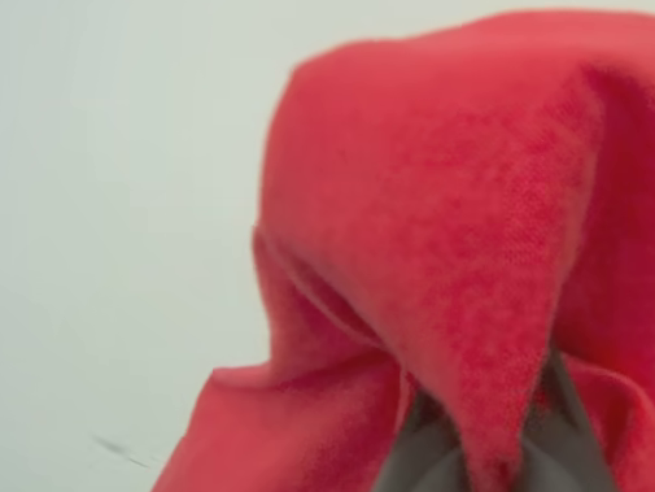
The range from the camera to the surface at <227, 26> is 476 mm.
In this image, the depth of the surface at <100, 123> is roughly 517 mm.
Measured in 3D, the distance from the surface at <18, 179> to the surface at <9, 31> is 109 mm.
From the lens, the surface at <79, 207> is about 550 mm away.
